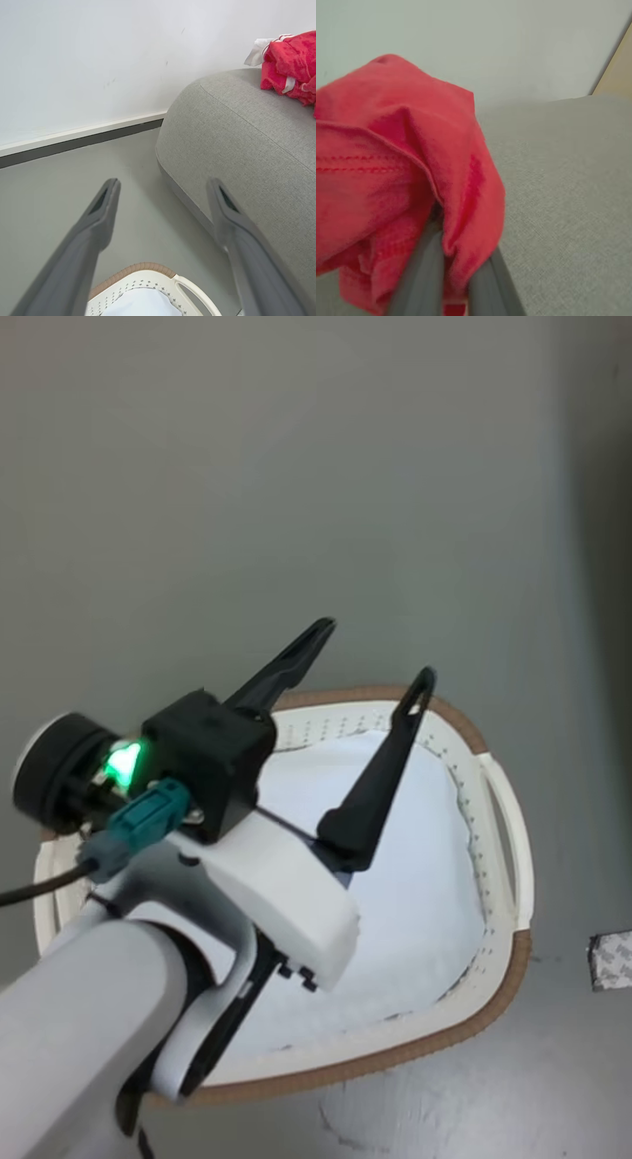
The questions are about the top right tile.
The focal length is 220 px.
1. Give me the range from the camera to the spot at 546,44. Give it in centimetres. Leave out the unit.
72.0
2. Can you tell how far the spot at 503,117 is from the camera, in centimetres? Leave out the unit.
36.2
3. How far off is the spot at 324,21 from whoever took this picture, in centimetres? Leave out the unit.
36.7
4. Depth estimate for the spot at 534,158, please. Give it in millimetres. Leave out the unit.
272
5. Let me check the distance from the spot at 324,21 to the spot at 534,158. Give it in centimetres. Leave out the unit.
42.8
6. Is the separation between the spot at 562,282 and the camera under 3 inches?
no
